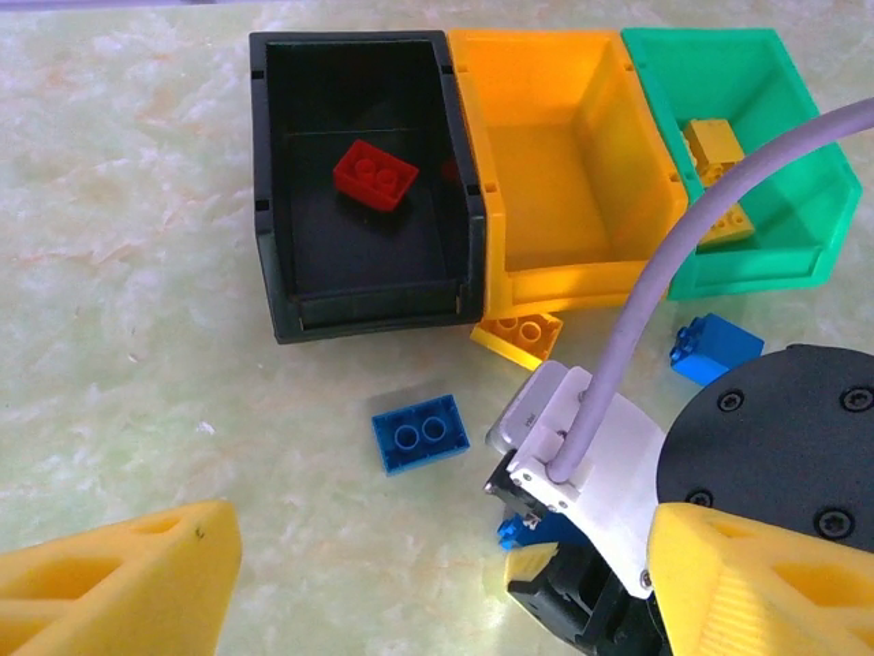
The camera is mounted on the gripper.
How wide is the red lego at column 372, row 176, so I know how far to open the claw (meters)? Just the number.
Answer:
0.048
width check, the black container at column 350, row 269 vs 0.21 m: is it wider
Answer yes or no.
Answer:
no
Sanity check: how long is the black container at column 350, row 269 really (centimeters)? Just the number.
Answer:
18.4
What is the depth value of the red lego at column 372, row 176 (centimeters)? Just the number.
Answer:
35.7
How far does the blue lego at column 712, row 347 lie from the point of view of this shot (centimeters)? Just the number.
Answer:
33.0
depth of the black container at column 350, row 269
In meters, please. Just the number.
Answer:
0.350
